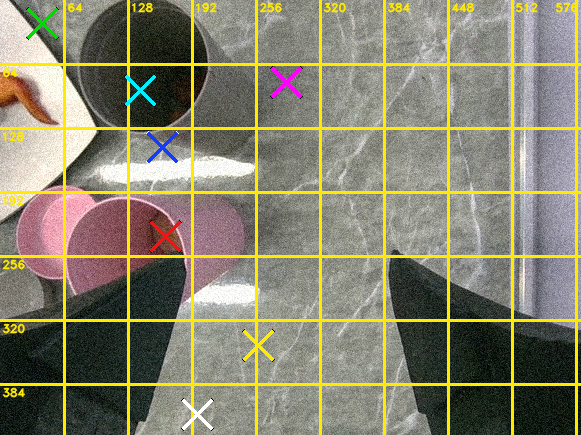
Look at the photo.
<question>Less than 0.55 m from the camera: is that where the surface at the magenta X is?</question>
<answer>yes</answer>
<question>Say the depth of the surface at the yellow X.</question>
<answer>It's about 0.432 m away.</answer>
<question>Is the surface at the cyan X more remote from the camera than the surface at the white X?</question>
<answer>no</answer>
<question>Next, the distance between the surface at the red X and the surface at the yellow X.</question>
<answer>About 0.172 m apart.</answer>
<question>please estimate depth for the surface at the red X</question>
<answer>I'd estimate 0.414 m.</answer>
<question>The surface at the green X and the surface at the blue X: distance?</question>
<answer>It comes to 0.219 m.</answer>
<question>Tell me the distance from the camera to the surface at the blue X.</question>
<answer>It's about 0.429 m away.</answer>
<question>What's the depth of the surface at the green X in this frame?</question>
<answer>About 0.438 m from the camera.</answer>
